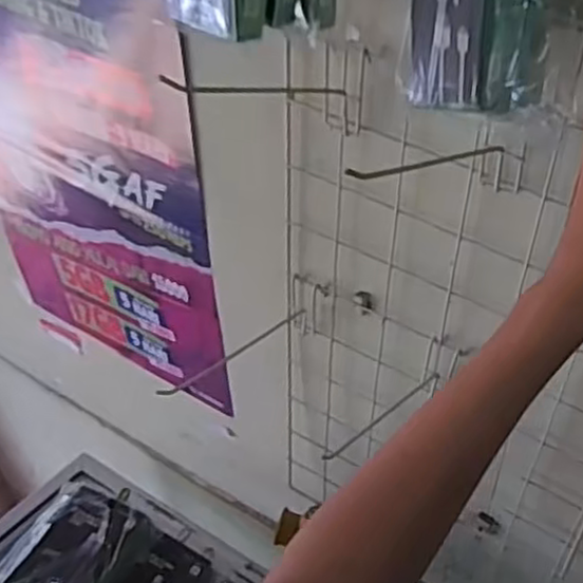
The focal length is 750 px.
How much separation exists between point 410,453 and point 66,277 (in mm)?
823

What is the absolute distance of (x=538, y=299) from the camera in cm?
33.9

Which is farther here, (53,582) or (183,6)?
(53,582)

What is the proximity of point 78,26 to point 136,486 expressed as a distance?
75.6 cm

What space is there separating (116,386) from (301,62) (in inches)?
28.15

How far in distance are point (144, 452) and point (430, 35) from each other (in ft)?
3.210

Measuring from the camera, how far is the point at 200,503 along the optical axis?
124.7cm

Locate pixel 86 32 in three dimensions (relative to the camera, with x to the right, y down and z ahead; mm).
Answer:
(-188, -238, 777)

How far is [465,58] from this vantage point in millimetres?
402

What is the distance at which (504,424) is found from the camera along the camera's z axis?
34.6 cm

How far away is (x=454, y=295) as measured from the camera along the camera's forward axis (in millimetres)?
643

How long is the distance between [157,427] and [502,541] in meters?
0.614

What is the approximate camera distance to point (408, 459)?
34.7cm

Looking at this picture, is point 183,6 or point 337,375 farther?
point 337,375

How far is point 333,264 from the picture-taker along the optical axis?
71.8 centimetres

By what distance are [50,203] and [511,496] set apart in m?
0.671

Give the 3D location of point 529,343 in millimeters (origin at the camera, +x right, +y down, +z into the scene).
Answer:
(111, 25, 338)

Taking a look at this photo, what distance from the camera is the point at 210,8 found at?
0.484m

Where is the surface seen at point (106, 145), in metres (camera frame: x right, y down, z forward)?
(-0.191, -0.149, 0.852)

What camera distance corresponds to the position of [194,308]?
0.920 m
